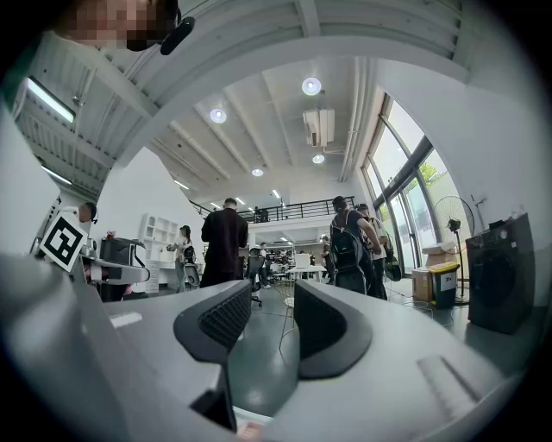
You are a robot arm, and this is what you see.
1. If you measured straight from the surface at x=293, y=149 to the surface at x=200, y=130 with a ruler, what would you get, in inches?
They're about 159.6 in apart.
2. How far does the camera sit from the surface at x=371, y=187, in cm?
Somewhere near 418.8 cm.
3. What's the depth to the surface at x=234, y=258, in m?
Looks like 1.379 m.
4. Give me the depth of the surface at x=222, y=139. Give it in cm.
It's roughly 480.2 cm from the lens.
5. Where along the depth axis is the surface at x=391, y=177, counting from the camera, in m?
Roughly 2.915 m.
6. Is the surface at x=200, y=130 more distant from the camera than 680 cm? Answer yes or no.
No
